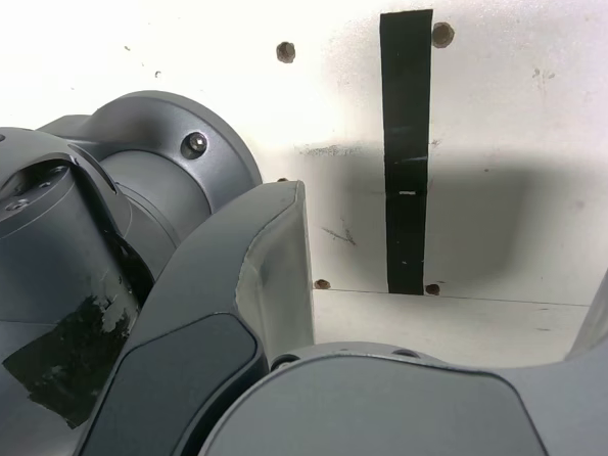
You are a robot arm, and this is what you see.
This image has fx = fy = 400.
Prompt: Length of the straight line joining pixel (460, 300) and pixel (378, 93)?
[A] 0.028 m
[B] 0.077 m
[C] 0.128 m
[D] 0.046 m
Response: C

Prompt: Check which of pixel (460, 300) and pixel (572, 228) is farther from the camera.
[A] pixel (460, 300)
[B] pixel (572, 228)
Response: A

Prompt: Camera distance of pixel (253, 76)?
[A] 0.361 m
[B] 0.724 m
[C] 0.090 m
[D] 0.180 m
Response: D

Prompt: What's the depth of pixel (283, 171) in this frame?
[A] 0.394 m
[B] 0.205 m
Response: B

Prompt: Of pixel (162, 46) and pixel (420, 306), which one is farther from the camera?
[A] pixel (162, 46)
[B] pixel (420, 306)
Response: B

Prompt: What depth does the camera see pixel (378, 93) at?
[A] 0.039 m
[B] 0.173 m
[C] 0.082 m
[D] 0.366 m
Response: B

Prompt: Pixel (283, 171) to pixel (420, 306), how far?
[A] 0.115 m
[B] 0.075 m
[C] 0.049 m
[D] 0.032 m
Response: A

